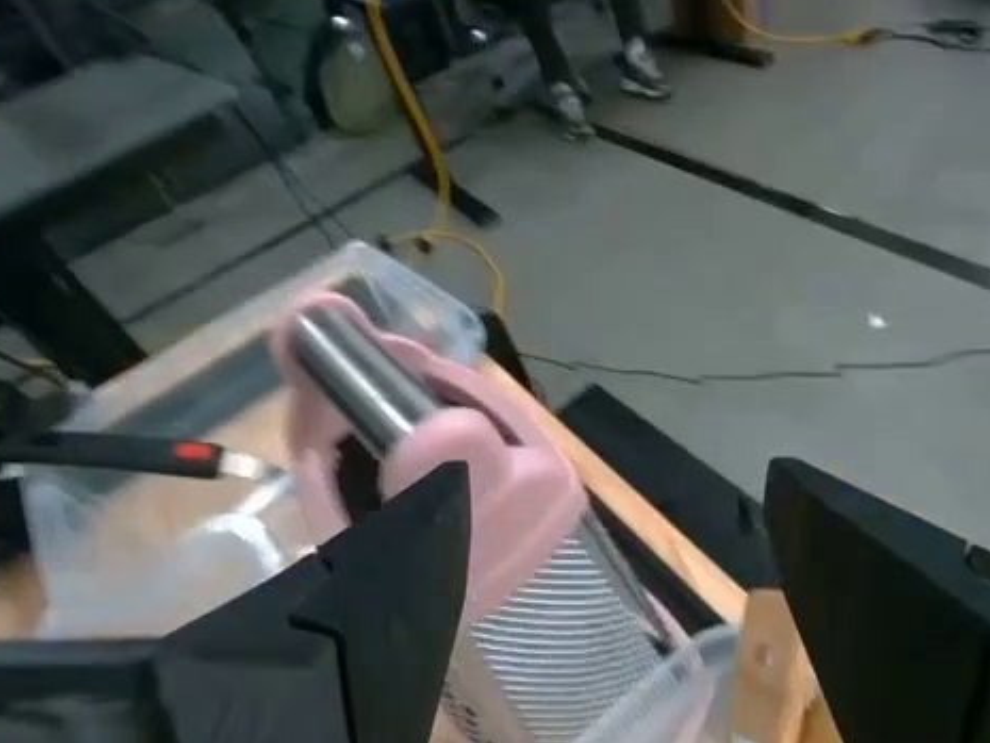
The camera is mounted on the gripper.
Q: For alignment with the pink handle at x=426, y=433, would you move the gripper left or right? Format: JSON
A: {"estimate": "left"}
Q: How far should I advance the hand so its fingertips are level with the pink handle at x=426, y=433? Give it in m. Format: JSON
A: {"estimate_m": 0.070}
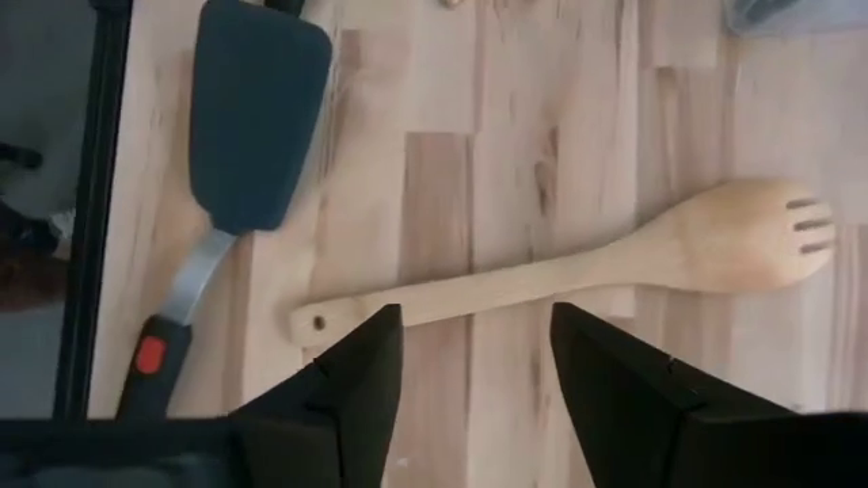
Q: For alignment with the wooden fork at x=570, y=271, would you move the gripper left or right? Format: JSON
A: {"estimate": "right"}
Q: How far should I advance the hand so its fingertips are level with the wooden fork at x=570, y=271? Give it in m. Format: JSON
A: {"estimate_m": 0.121}
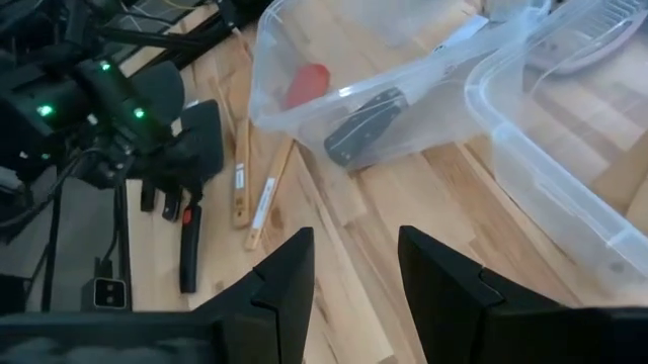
Q: For alignment with the tilted bin at x=385, y=91, would you move the gripper left or right? Format: JSON
A: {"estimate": "right"}
Q: How far should I advance the hand so its fingertips are level with the tilted bin at x=385, y=91? Give it in m. Format: JSON
A: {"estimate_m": 0.183}
